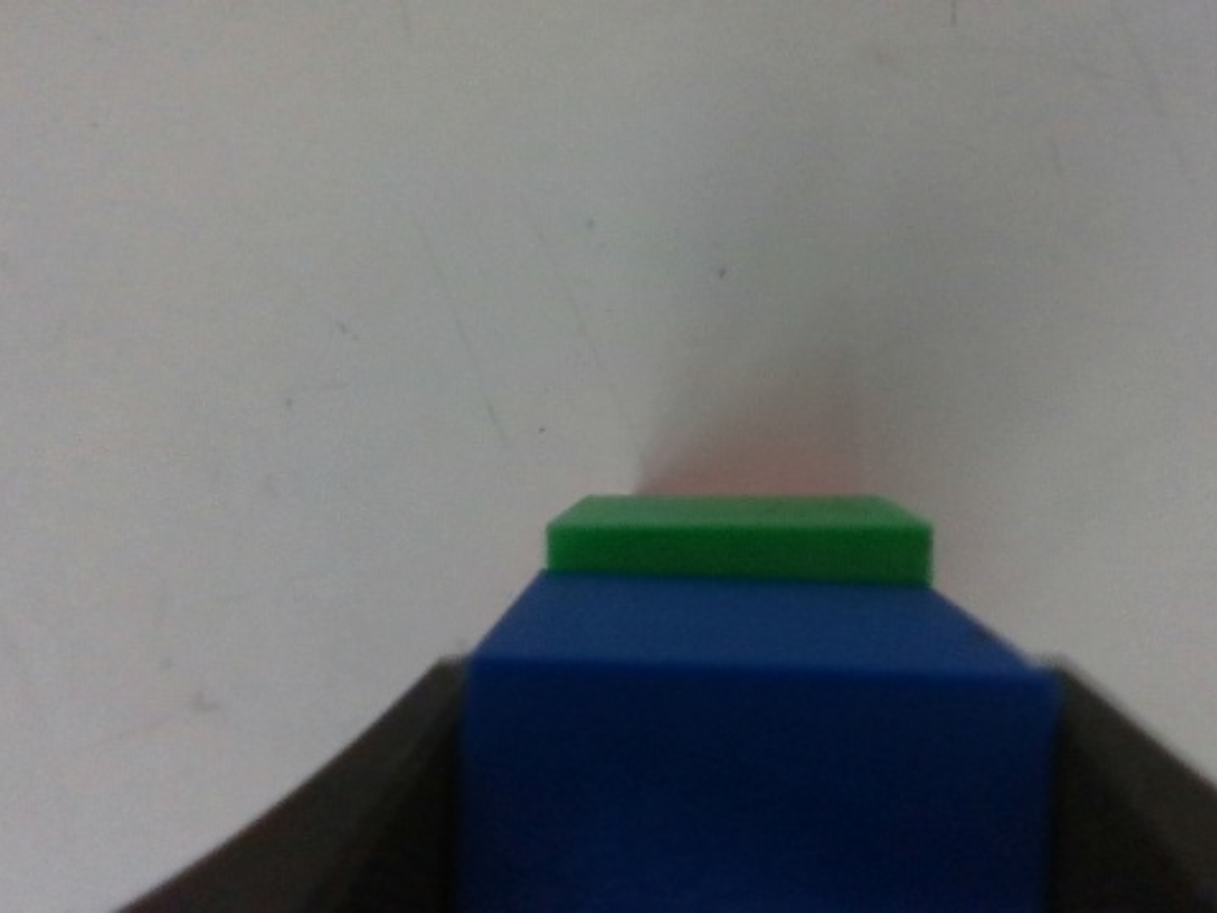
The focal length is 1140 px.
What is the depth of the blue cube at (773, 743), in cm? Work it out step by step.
Actual size ≈ 5.3 cm
Opposite edges: (462, 743), (1050, 743)
Size in the image = 1050 - 462 = 588 px
Distance from the camera = focal length · actual size / size in the image = 1140 · 5.3 / 588 = 10.3 cm
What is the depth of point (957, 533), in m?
0.238
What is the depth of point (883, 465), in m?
0.238
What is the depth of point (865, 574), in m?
0.178
